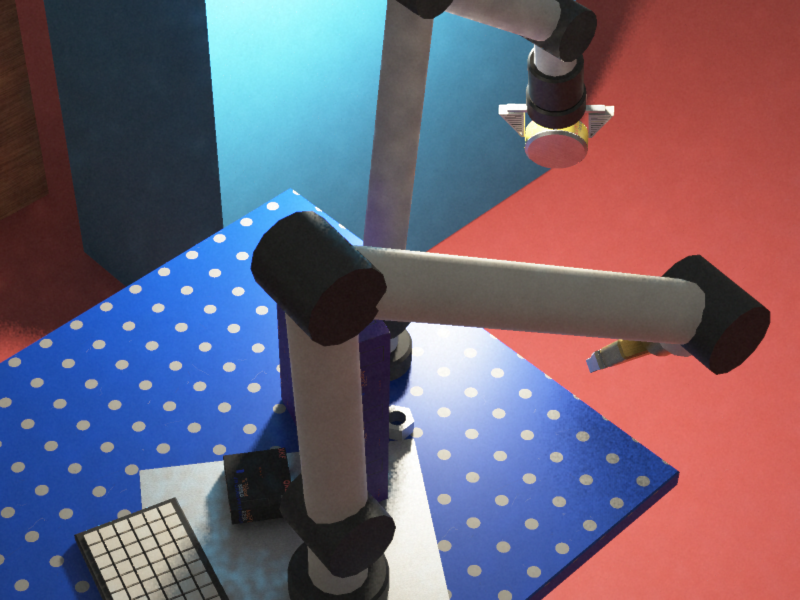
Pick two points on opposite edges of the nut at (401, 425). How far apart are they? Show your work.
Real span: about 4.4 cm
Endpoints: (401, 407), (401, 440)
Span in pixels = 440 - 407 = 33 px
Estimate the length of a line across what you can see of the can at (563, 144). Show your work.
Real span: about 8.3 cm
Endpoints: (525, 145), (587, 144)
Span in pixels = sqrt((587 - 525)^2 + (145 - 144)^2) = 62 px
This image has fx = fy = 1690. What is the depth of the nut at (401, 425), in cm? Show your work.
Distance from the camera = focal length * real span / span in pixels = 1690 * 4.4 / 33 = 225.3 cm
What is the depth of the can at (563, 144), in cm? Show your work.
Distance from the camera = focal length * real span / span in pixels = 1690 * 8.3 / 62 = 226.2 cm
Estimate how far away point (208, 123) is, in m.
2.702
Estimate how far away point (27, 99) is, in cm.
327.9
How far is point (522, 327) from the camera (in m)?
1.705
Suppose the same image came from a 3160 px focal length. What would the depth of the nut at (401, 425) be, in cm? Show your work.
Distance from the camera = focal length * real span / span in pixels = 3160 * 4.4 / 33 = 421.3 cm
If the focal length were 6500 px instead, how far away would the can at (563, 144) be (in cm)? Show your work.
Distance from the camera = focal length * real span / span in pixels = 6500 * 8.3 / 62 = 870.2 cm
